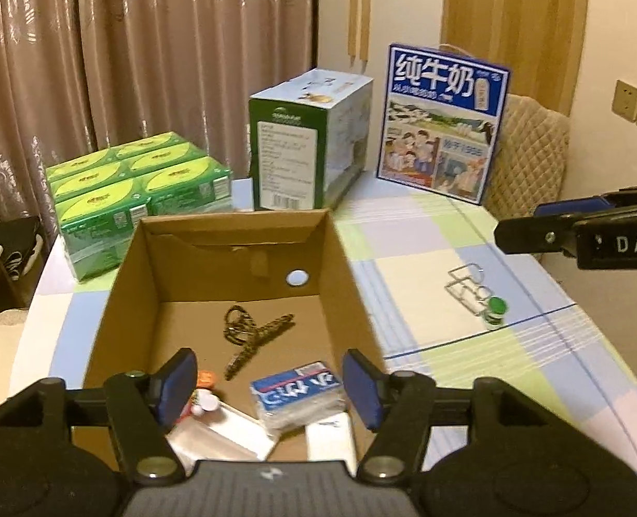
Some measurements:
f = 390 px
* **point x=105, y=367 distance from lens:** 262 millimetres
* **the blue packet located at x=298, y=390 range from camera:** 339 millimetres
* **the cardboard box located at x=336, y=264 distance to camera:** 397 millimetres
* **closest between point x=139, y=135 and point x=62, y=210:** Point x=62, y=210
* **distance camera to point x=160, y=40:** 1198 millimetres
* **point x=12, y=48 depth:** 933 millimetres
* **camera depth of point x=288, y=359:** 416 millimetres
